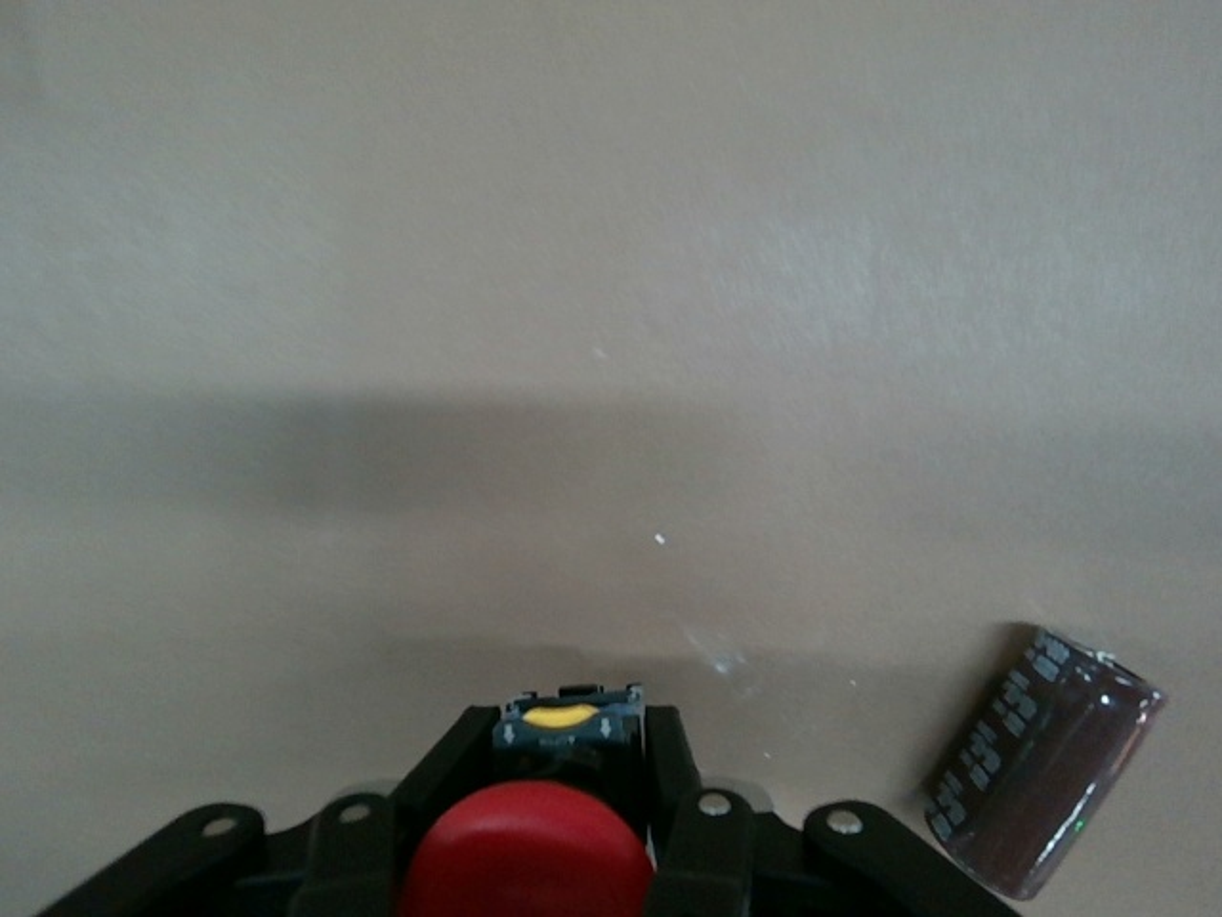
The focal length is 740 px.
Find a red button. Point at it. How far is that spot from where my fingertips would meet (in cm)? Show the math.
Where the fingertips would meet: pixel (570, 746), depth ~ 16.4 cm
Red button: pixel (526, 856), depth ~ 10.5 cm
Forward = object depth - fingertip depth = 10.5 - 16.4 = -5.9 cm
Right of the fingertips ~ -0.3 cm
Down from the fingertips ~ -0.7 cm
Distance = sqrt(forward**2 + right**2 + down**2) = sqrt((-5.9)**2 + (-0.3)**2 + (-0.7)**2) = 5.9 cm
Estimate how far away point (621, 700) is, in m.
0.148
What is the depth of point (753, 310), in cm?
18.6
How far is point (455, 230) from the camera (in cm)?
18.5
